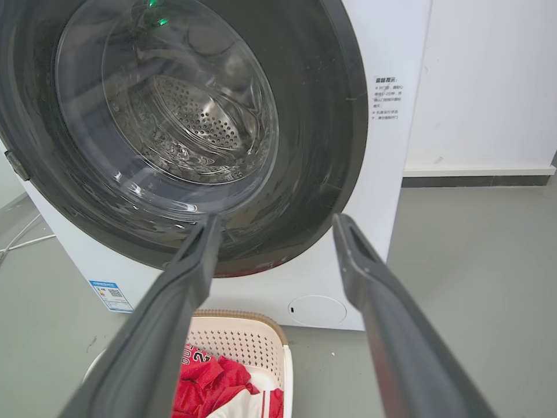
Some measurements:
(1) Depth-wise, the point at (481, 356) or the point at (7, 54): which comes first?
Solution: The point at (7, 54).
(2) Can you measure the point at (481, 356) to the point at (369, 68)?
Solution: Approximately 0.574m.
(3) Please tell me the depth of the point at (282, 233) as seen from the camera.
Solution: Approximately 0.406m.
